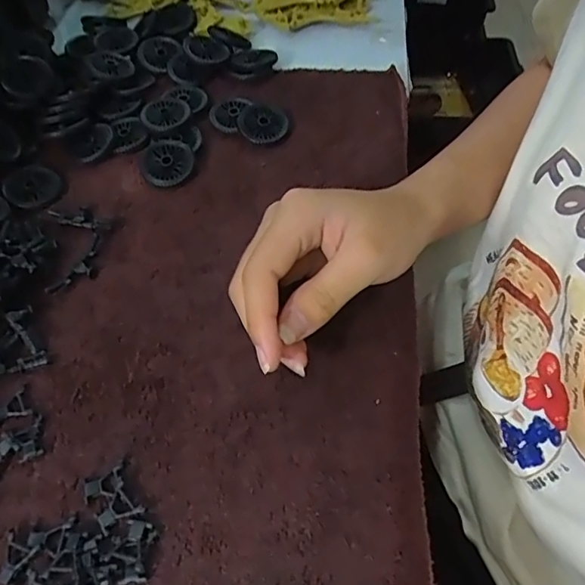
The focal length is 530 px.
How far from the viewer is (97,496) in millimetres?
246

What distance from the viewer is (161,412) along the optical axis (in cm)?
27.1

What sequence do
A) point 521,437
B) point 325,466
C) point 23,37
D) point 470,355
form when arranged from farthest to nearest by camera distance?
point 23,37 → point 470,355 → point 521,437 → point 325,466

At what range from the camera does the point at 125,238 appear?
0.34 m

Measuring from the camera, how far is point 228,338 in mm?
294

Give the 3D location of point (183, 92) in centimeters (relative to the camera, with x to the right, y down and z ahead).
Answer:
(-8.4, -15.3, 40.5)

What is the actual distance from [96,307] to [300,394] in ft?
0.42

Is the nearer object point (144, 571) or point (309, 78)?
point (144, 571)

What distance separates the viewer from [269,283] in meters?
0.24

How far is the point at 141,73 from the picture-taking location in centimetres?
41.7

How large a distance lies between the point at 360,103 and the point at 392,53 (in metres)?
0.08

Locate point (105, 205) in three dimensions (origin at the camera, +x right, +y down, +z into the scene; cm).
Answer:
(-12.5, -5.8, 35.4)

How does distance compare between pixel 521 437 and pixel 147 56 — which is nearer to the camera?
pixel 521 437

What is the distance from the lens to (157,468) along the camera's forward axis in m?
0.25

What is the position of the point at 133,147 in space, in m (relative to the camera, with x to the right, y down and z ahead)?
(-0.113, -0.103, 0.377)

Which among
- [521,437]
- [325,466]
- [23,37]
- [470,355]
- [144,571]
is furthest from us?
[23,37]

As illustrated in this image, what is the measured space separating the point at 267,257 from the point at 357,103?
0.711 ft

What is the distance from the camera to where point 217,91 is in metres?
0.41

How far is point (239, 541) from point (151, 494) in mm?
47

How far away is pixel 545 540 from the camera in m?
0.32

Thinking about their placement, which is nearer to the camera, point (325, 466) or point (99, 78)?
point (325, 466)

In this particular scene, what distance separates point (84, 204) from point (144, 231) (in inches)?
1.95

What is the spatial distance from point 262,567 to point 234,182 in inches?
9.34
